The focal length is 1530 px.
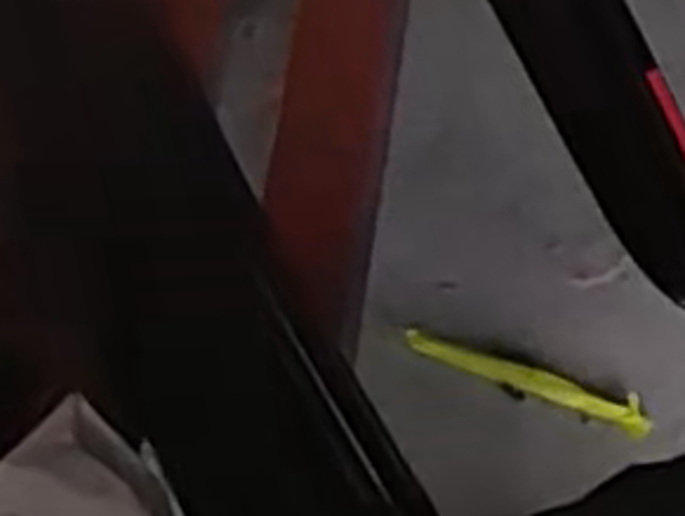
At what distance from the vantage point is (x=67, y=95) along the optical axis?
817mm

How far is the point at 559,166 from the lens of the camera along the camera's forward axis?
1255 mm

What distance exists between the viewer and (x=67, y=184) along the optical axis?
822mm

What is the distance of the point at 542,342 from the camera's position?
4.125ft

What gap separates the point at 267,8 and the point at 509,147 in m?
0.276

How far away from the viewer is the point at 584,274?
1.271 m

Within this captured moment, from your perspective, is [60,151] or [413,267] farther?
[413,267]

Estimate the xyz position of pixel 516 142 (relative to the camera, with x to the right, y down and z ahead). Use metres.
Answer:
(0.147, -0.097, 1.279)

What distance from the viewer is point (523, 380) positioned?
122.7 centimetres

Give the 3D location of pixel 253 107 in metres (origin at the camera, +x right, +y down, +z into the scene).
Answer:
(-0.085, -0.145, 1.479)

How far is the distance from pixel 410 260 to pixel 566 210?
0.453ft

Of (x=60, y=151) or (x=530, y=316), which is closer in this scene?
(x=60, y=151)

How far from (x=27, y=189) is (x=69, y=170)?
25 mm

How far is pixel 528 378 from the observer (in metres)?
1.226

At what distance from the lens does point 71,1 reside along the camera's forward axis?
81.8cm

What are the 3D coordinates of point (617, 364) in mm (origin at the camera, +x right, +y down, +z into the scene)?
(224, 87, 1232)

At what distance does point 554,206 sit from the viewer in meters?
1.281

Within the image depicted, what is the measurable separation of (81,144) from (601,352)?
22.12 inches

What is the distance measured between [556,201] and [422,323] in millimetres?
156

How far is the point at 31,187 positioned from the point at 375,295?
45.6 cm
